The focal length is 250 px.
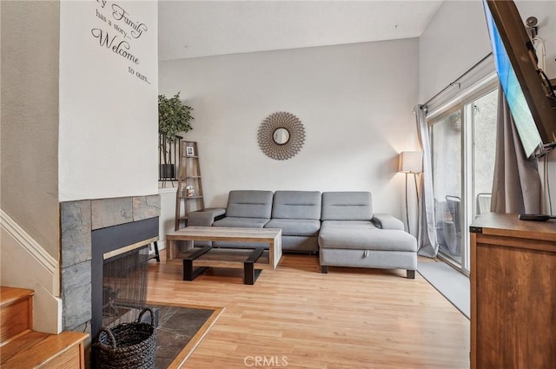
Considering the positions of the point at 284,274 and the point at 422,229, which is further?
the point at 422,229

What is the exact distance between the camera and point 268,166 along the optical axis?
4223mm

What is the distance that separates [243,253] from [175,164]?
2241mm

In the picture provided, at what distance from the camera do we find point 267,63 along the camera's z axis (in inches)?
165

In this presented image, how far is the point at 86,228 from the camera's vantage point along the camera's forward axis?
1125 millimetres

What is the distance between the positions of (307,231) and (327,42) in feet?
9.52

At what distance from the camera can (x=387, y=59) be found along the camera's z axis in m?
3.85

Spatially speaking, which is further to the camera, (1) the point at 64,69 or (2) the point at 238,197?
(2) the point at 238,197

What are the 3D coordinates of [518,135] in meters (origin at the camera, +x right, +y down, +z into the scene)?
(1.64, -0.33, 1.71)

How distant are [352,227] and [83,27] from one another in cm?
301

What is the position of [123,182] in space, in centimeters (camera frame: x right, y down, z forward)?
(-84, -1, 137)

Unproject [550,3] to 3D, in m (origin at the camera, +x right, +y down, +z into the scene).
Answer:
(1.68, -1.12, 1.55)

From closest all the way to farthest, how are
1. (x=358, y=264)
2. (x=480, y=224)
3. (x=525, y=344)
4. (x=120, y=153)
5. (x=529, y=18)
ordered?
1. (x=525, y=344)
2. (x=480, y=224)
3. (x=120, y=153)
4. (x=529, y=18)
5. (x=358, y=264)

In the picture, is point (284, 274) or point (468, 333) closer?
point (468, 333)

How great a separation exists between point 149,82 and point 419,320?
245 centimetres

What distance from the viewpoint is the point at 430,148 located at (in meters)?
3.60

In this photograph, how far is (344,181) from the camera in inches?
158

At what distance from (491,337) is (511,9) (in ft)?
4.35

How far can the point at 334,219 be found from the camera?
3707 mm

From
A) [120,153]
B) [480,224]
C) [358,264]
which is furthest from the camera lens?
[358,264]

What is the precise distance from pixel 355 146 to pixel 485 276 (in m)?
3.15

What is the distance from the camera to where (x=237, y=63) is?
428cm

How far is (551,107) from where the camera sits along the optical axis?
3.75 ft
